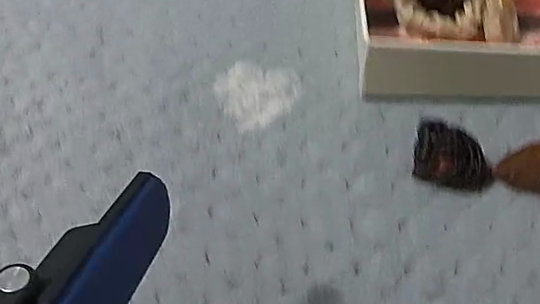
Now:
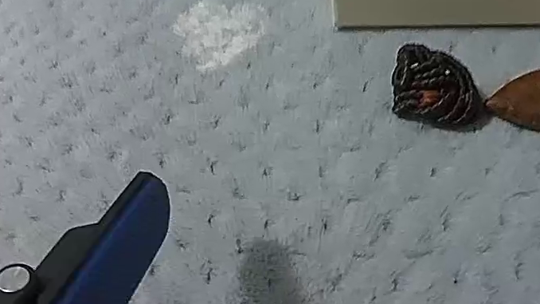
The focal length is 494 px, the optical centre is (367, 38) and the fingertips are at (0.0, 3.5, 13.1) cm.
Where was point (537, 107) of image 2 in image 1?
[534, 175]
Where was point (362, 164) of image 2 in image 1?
[387, 219]
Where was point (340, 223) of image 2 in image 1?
[369, 269]
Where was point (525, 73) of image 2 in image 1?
[525, 145]
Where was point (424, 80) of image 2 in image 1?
[440, 150]
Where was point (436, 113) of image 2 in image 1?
[450, 178]
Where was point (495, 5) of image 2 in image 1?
[500, 82]
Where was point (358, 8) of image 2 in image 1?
[382, 80]
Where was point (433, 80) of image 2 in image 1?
[448, 149]
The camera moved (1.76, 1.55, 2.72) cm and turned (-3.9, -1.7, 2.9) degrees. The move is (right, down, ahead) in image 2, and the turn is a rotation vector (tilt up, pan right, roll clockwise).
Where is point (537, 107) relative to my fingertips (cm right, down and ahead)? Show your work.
Match in image 1: (534, 175)
Lens distortion: too large to triangulate
Estimated depth ≈ 16.7 cm
Right of the camera ≈ 6.0 cm
Down from the camera ≈ 2.4 cm
From the fingertips = (right, down, depth) − fingertips = (6.0, 2.4, 16.7) − (0.0, 3.5, 13.1) = (6.0, -1.1, 3.6) cm
Would the fingertips close on that exact spot? no
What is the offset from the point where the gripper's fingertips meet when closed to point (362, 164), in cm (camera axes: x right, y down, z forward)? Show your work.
Match in image 1: (387, 219)
Lens distortion: small
Corrected for the turn = (387, 219) rotated by (3.9, 1.7, -2.9) degrees = (409, 180)
Parallax in x = 409 − 362 = 47 px
Pixels from centre = 409 − 367 = 42 px
Depth = (focal length × move right − pixels from centre × move ahead) / parallax = (494 × 1.76 − 42 × 2.72) / 47 = (869.44 − 114.24) / 47 = 755.2 / 47 = 16.1 cm
Right of the camera = (x − centre x) × depth / focal length = (362 − 367) × 16.1 / 494 = -0.2 cm
Down from the camera = (y − centre y) × depth / focal length = (164 − 38) × 16.1 / 494 = 4.1 cm
From the fingertips = (right, down, depth) − fingertips = (-0.2, 4.1, 16.1) − (0.0, 3.5, 13.1) = (-0.2, 0.6, 3.0) cm
Would the fingertips close on that exact spot? no
